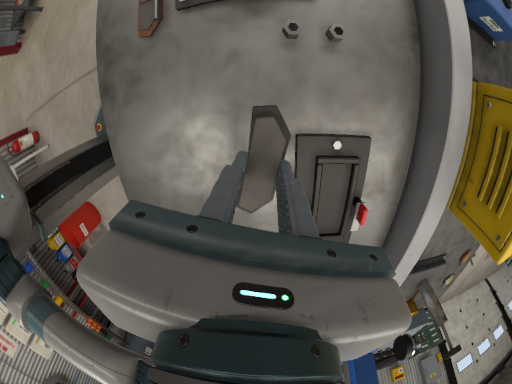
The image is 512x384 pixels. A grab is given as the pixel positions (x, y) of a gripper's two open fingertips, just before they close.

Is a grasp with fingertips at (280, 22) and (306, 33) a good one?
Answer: Yes

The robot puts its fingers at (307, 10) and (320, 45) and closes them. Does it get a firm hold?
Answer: No

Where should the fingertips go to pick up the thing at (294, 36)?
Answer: [[275, 25], [307, 37]]

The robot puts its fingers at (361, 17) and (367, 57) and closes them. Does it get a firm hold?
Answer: No

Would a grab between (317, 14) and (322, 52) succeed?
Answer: No

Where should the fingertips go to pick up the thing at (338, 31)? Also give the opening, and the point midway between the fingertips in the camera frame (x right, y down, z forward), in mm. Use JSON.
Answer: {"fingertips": [[322, 22], [346, 46]], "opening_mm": 47, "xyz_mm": [107, -214, 185]}

